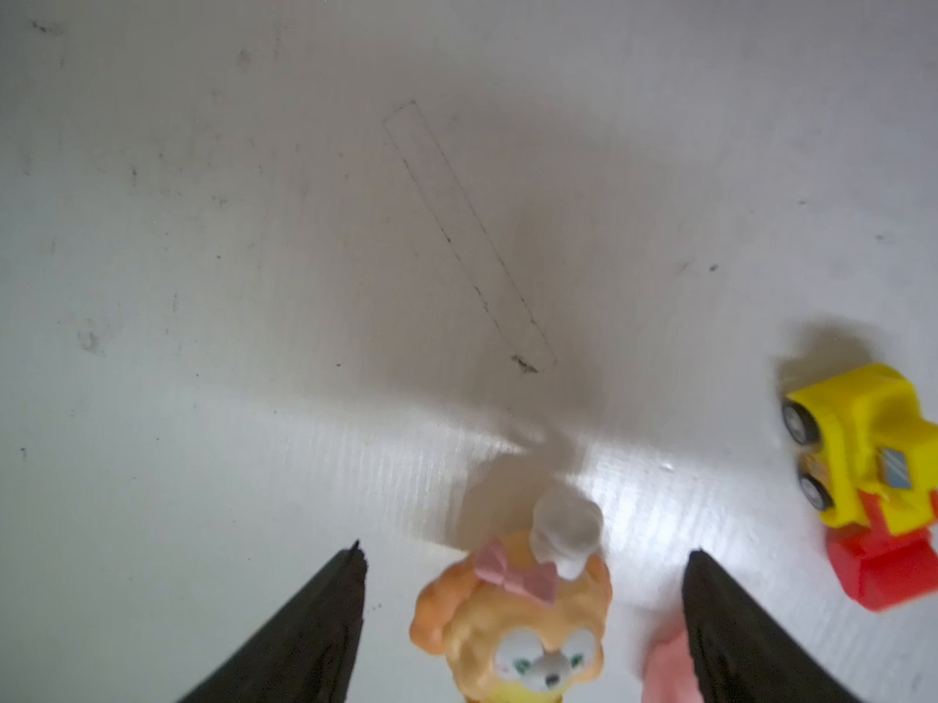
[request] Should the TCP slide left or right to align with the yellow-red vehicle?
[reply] right
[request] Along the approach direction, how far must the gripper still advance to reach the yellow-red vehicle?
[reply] 0.022 m
